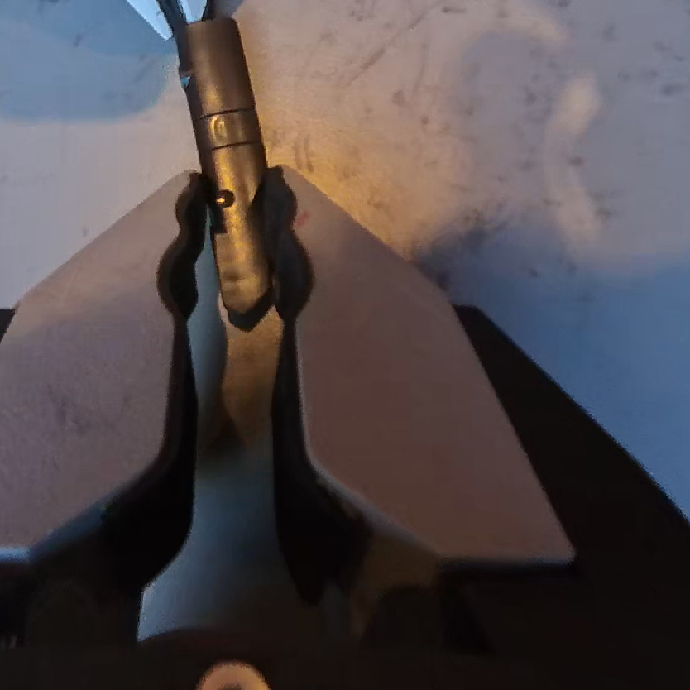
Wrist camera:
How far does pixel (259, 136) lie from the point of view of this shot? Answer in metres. 0.146 m
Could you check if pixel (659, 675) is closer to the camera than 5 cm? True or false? false
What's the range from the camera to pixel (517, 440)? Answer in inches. 3.2 in
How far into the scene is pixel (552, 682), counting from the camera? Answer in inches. 2.5 in
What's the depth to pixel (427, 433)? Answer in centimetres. 8.1 cm
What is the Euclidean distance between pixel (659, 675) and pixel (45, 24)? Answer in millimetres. 169 mm
